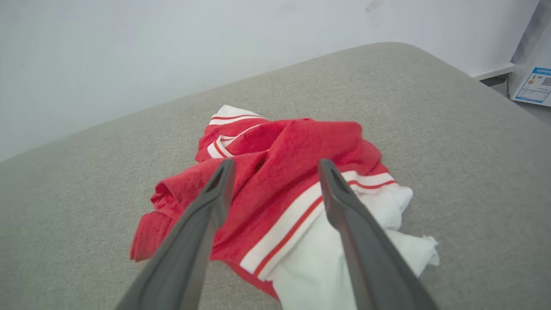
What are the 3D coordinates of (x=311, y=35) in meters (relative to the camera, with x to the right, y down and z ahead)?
(0.092, -0.292, 0.522)

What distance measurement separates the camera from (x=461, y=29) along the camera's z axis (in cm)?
54.2

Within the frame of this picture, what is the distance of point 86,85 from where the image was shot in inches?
20.99

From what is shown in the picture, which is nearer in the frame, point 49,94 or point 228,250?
point 228,250

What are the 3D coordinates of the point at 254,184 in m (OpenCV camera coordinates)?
(-0.014, 0.022, 0.146)

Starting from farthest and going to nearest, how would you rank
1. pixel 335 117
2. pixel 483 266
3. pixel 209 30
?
1. pixel 209 30
2. pixel 335 117
3. pixel 483 266

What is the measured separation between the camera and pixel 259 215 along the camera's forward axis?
0.150 metres

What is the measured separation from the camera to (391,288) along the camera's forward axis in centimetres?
5.4

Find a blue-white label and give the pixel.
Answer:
(533,85)

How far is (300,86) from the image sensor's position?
13.11 inches

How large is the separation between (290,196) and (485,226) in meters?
0.150

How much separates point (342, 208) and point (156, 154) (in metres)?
0.288

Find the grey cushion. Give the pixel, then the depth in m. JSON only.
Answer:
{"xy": [452, 142], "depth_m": 0.204}

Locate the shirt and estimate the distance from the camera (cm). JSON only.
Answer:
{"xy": [284, 146], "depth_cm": 15.2}

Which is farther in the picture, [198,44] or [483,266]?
[198,44]

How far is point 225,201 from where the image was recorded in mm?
89

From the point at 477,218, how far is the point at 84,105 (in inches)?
32.46

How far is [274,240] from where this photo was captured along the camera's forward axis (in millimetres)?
141

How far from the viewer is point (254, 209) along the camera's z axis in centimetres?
14.5

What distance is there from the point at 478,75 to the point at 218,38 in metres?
0.805
